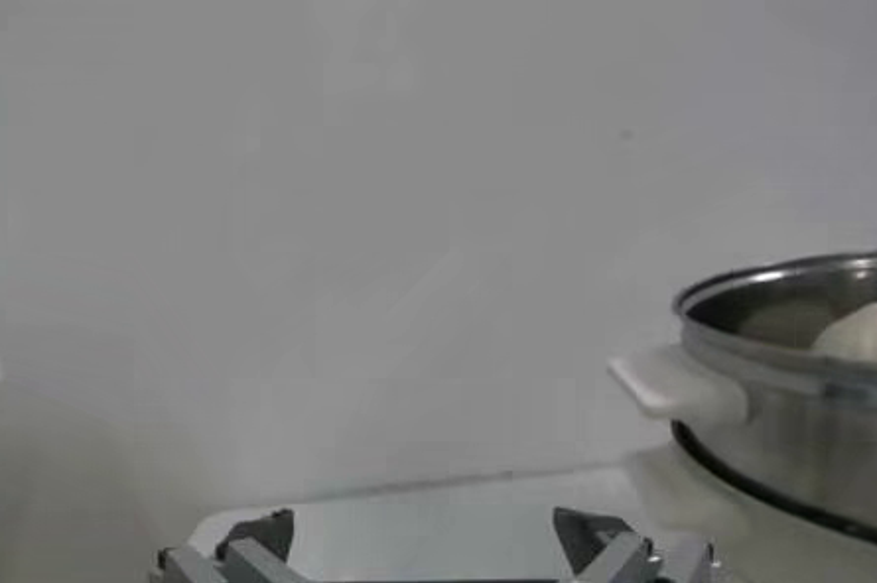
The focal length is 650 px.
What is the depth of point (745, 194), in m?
0.593
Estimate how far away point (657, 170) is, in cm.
58.8
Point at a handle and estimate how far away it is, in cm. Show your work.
Location: (676, 388)
Edges: (623, 386), (742, 386)
Span in pixels = 742 - 623 = 119 px
Real span: about 5.4 cm
Distance from the camera = focal length * real span / span in pixels = 650 * 5.4 / 119 = 29.5 cm
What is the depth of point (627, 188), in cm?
59.3
